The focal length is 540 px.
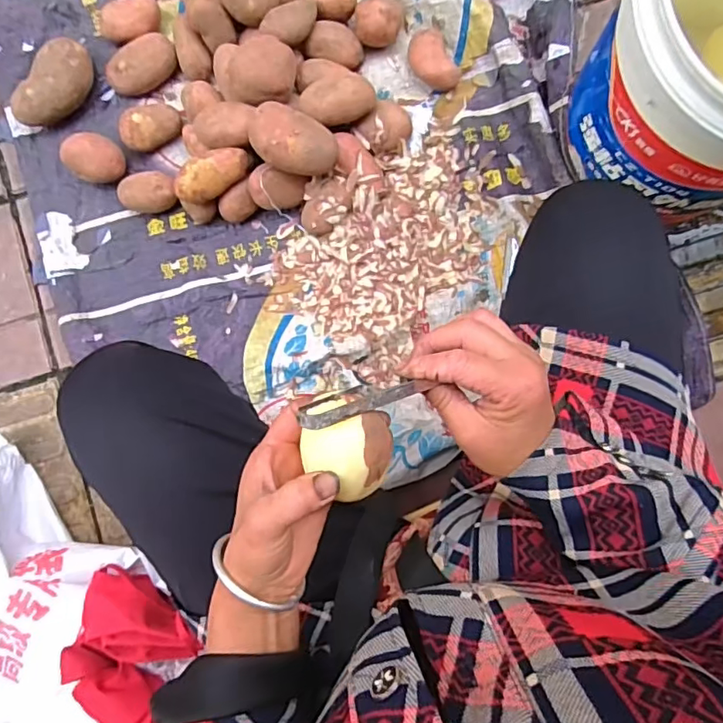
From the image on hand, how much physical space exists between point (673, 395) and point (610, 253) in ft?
0.45

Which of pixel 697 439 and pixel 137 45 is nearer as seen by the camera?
pixel 697 439

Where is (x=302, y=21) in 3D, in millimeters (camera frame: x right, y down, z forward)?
(-86, -497, 782)

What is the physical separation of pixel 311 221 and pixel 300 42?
0.860 ft

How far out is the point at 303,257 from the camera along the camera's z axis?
84.1 centimetres

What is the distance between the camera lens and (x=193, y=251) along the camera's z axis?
0.85 metres

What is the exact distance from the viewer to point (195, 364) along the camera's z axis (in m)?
0.54

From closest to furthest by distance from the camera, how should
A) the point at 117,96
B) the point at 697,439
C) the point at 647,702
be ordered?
the point at 647,702
the point at 697,439
the point at 117,96

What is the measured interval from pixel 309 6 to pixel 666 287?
647mm

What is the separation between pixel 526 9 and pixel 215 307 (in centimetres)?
65.8

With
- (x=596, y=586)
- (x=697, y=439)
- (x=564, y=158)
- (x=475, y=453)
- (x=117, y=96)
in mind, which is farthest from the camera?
(x=117, y=96)

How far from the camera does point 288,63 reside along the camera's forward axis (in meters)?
0.76

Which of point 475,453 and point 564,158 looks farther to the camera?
point 564,158

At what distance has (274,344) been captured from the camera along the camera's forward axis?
0.83 m

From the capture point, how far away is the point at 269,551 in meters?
0.33

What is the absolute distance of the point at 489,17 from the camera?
0.78 meters

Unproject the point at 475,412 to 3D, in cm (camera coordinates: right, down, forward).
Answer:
(7.4, 3.3, 34.7)

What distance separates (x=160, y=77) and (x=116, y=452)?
0.64 m

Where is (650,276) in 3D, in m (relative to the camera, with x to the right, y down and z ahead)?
(0.264, -0.078, 0.491)

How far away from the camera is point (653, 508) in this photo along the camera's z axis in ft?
1.10

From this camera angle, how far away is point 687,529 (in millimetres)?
320

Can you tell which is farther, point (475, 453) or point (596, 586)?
point (475, 453)

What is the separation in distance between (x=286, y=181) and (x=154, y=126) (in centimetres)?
22.8
